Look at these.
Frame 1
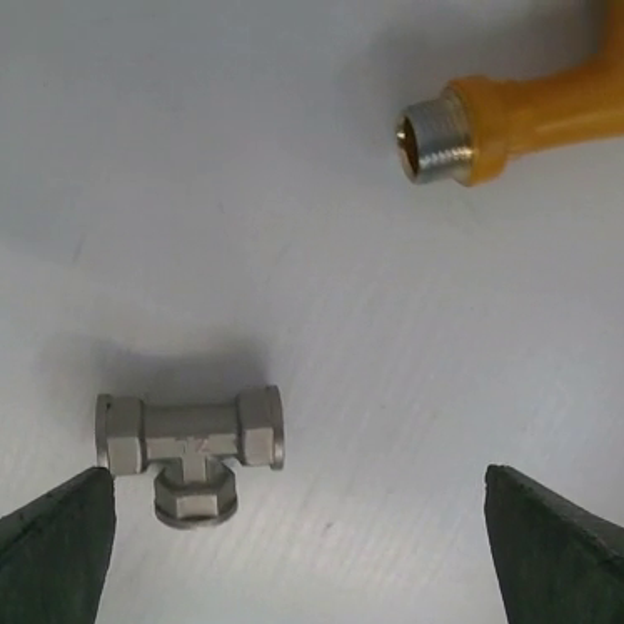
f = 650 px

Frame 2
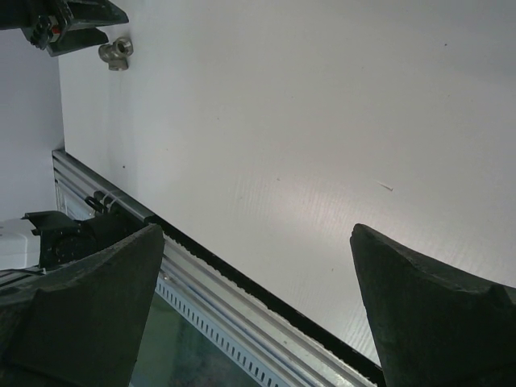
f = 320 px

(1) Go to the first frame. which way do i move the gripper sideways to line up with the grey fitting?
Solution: left
